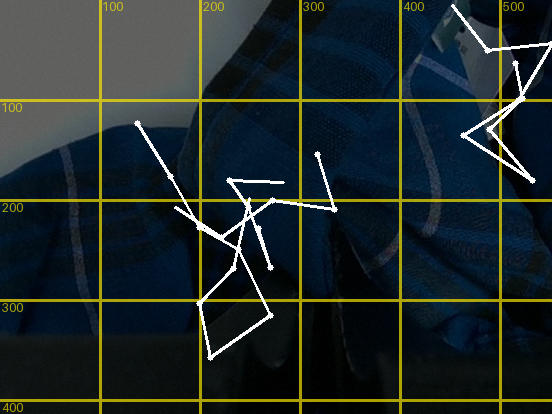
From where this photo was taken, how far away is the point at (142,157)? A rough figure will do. 0.22 m
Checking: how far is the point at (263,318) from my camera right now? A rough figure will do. 0.09 m
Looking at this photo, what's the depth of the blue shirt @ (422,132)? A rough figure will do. 0.14 m
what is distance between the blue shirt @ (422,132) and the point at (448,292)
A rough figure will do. 0.04 m
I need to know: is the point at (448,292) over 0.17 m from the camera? No
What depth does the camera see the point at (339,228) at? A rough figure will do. 0.13 m
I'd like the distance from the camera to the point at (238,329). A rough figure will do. 0.08 m
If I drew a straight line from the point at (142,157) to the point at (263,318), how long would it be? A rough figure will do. 0.15 m
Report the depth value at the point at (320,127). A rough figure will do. 0.10 m
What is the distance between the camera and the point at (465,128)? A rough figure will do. 0.15 m
